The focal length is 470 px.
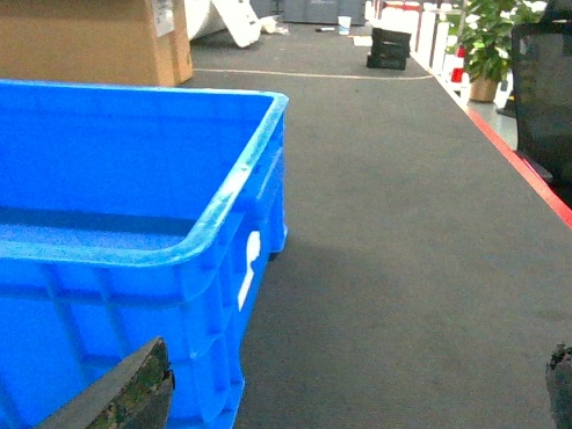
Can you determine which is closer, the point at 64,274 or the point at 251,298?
the point at 64,274

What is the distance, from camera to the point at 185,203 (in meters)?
0.572

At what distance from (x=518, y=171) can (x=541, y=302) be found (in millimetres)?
412

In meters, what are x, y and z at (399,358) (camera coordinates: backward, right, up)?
(-0.386, 0.097, -0.124)

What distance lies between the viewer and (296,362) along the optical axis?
38.5 centimetres

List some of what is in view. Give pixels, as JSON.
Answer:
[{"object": "potted plant", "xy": [493, 16]}]

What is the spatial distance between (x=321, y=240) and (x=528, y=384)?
283mm

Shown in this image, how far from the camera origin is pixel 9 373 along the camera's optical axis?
11.18 inches

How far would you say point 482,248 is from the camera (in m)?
0.557

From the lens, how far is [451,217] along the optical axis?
0.636 meters

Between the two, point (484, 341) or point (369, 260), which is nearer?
point (484, 341)

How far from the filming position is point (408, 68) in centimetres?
164.8

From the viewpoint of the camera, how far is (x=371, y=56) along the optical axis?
5.328ft

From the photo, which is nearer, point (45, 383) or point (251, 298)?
point (45, 383)

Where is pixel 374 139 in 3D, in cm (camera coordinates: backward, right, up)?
(-94.5, 17.9, 15.1)

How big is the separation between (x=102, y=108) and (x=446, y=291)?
1.376ft

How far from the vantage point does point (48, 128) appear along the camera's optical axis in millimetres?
550

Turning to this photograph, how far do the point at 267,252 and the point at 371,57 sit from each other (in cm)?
130.4
